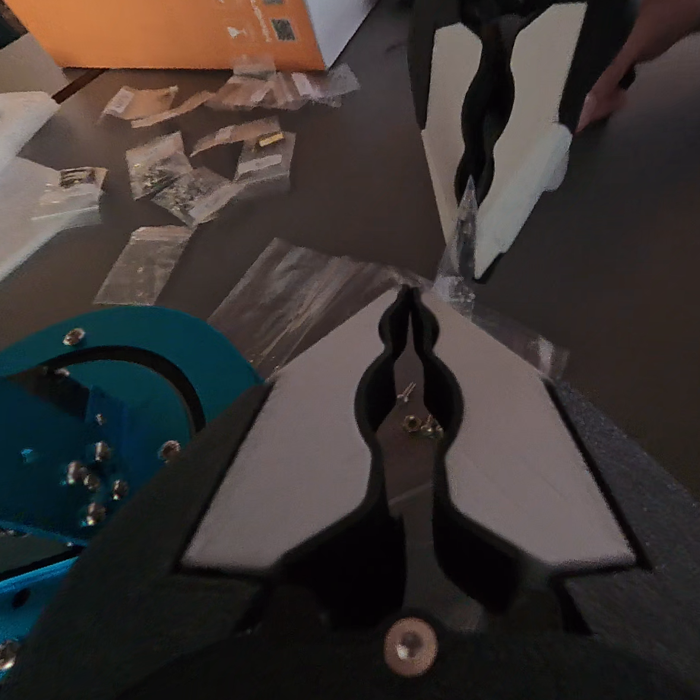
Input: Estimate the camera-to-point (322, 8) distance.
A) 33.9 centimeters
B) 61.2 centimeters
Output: A) 33.9 centimeters
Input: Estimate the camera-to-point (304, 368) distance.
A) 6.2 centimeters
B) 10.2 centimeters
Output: B) 10.2 centimeters
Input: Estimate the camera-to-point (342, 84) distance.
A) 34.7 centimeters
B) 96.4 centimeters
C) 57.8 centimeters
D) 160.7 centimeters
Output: A) 34.7 centimeters
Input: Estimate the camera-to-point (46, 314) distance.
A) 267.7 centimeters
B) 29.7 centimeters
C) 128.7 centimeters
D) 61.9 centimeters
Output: B) 29.7 centimeters
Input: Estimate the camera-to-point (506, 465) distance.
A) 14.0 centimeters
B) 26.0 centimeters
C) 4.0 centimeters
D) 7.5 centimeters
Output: D) 7.5 centimeters
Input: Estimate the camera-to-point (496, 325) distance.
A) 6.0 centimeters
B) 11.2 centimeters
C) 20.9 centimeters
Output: C) 20.9 centimeters
